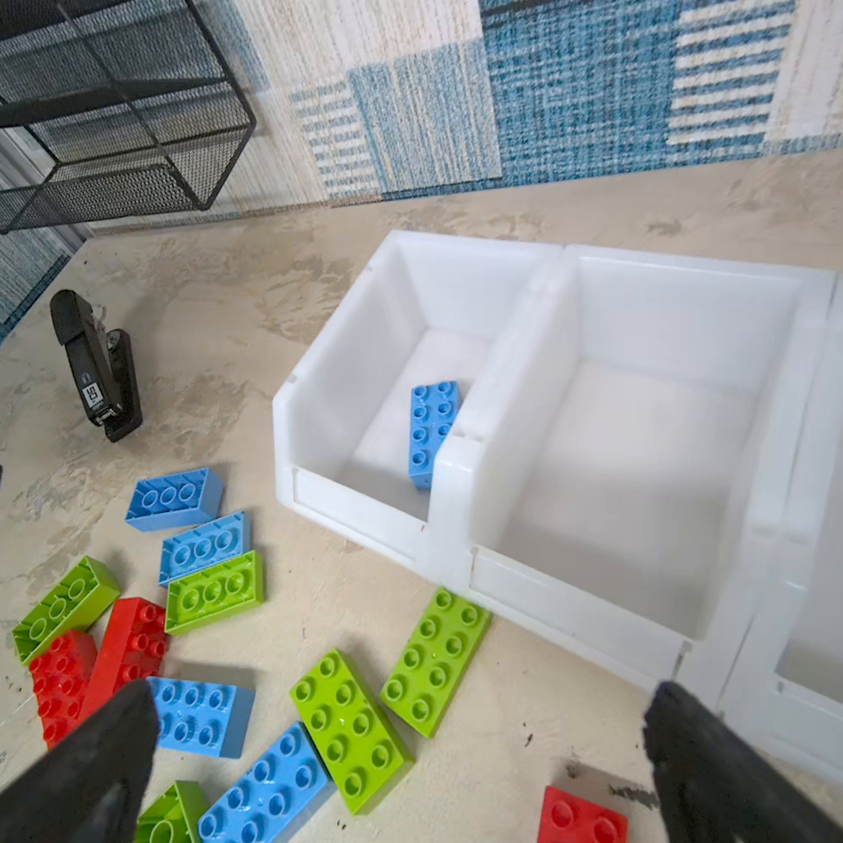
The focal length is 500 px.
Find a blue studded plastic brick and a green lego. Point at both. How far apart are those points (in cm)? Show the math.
Blue studded plastic brick: at (280, 791), depth ≈ 23.5 cm
Green lego: at (369, 761), depth ≈ 22.8 cm
Gap across the image ≈ 4.6 cm
Depth gap = 23.5 - 22.8 = 0.7 cm
Total distance = √(gap across the image² + depth gap²) = √(4.6² + 0.7²) = 4.7 cm
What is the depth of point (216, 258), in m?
0.555
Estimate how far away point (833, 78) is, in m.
0.353
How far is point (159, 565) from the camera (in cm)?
35.7
